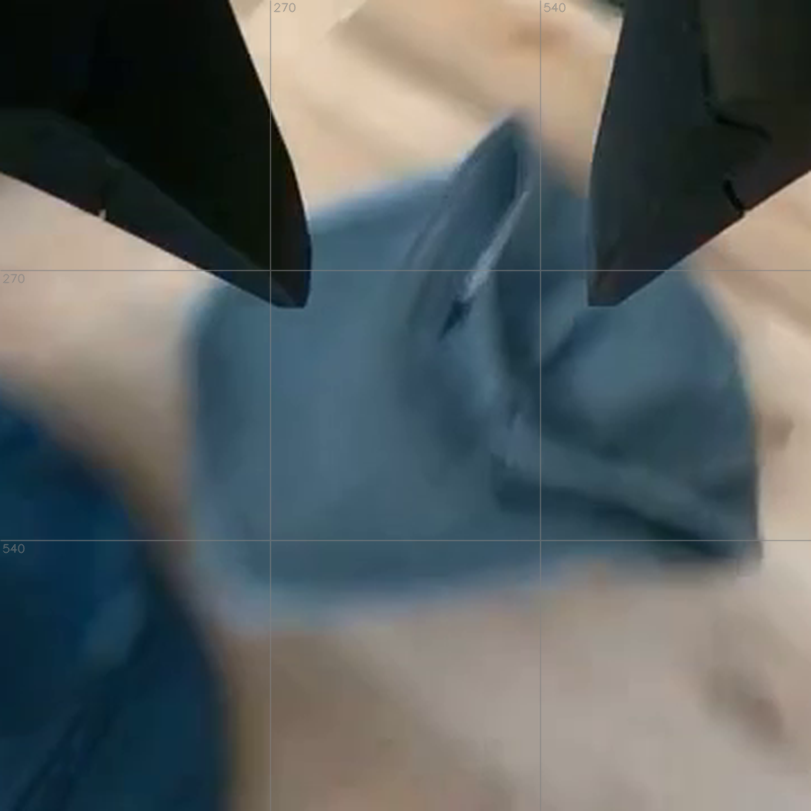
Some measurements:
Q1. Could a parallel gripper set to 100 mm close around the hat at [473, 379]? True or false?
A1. false

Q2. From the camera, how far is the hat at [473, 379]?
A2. approximately 286 mm

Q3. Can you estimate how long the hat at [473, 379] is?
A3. approximately 216 mm

